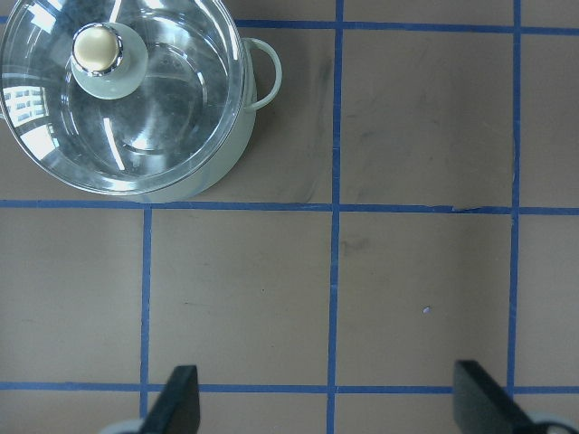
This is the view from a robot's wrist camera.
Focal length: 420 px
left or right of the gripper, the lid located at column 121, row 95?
left

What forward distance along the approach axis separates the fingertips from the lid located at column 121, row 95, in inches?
9 inches

